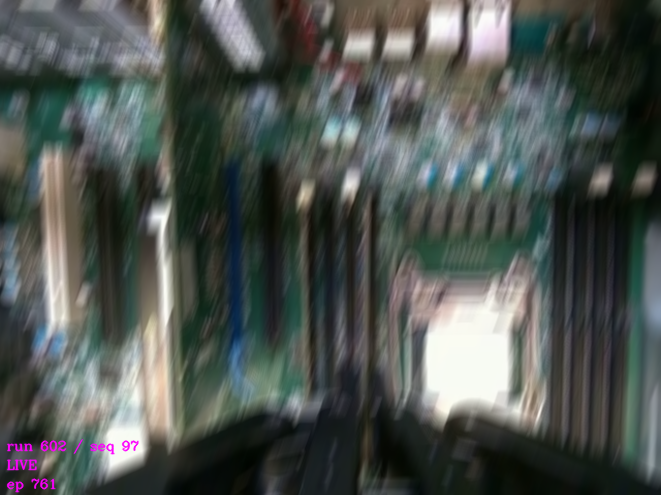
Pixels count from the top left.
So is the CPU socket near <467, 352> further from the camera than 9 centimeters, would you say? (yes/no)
yes
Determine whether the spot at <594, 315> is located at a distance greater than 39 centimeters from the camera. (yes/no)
no
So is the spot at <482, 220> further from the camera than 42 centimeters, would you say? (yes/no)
no
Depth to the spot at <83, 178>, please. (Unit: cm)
Relative to the camera, the spot at <83, 178> sits at a depth of 19.8 centimeters.
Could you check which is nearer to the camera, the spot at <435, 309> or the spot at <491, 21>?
Of the two, the spot at <435, 309> and the spot at <491, 21>, the one nearest the camera is the spot at <491, 21>.
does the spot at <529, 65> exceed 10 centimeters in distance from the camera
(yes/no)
yes
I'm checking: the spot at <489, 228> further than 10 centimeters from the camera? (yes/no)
yes
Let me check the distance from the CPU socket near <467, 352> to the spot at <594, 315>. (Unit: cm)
The 3D distance between the CPU socket near <467, 352> and the spot at <594, 315> comes to 6.7 centimeters.
